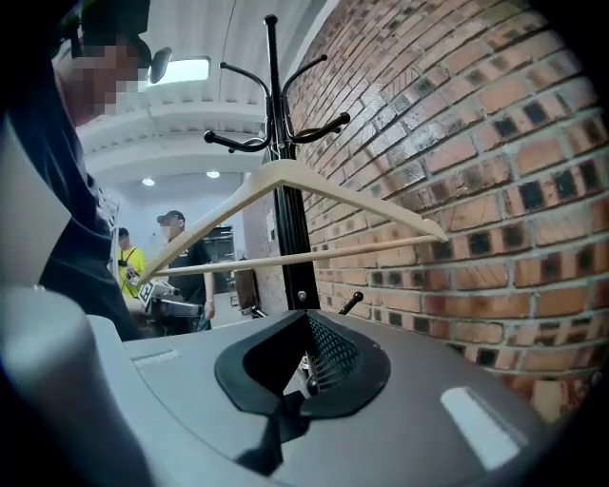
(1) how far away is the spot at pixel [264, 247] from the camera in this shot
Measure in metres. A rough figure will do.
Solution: around 1.74 m
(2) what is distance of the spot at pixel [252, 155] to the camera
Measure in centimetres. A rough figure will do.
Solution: around 157 cm
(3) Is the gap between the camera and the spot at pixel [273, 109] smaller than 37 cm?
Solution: yes
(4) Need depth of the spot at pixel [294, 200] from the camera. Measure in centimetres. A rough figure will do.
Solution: around 21 cm
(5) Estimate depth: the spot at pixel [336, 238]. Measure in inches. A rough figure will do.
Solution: around 21 in
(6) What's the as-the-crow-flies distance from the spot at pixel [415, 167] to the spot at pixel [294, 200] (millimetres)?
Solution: around 287 mm
